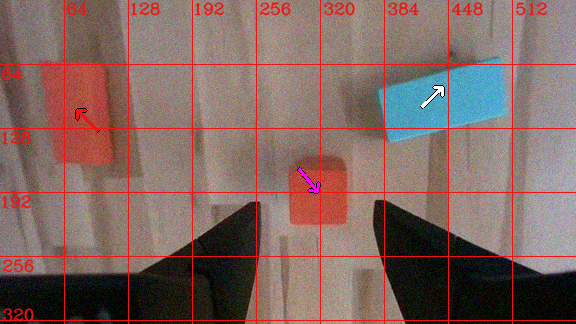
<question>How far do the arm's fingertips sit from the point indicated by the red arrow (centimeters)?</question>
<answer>15.9 centimetres</answer>
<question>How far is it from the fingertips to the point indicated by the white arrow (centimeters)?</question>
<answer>9.6 centimetres</answer>
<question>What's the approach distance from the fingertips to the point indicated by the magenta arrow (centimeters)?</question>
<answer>4.0 centimetres</answer>
